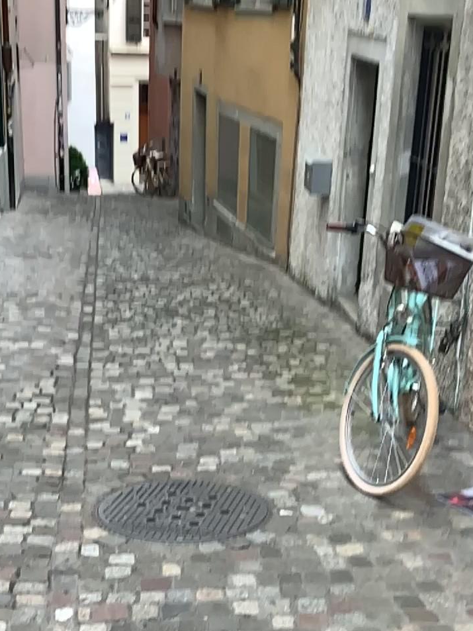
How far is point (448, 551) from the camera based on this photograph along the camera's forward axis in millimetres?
3742

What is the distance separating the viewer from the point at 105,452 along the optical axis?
4.67m

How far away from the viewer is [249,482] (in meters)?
4.40

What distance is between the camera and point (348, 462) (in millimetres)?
4431

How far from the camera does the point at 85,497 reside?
4.20 m
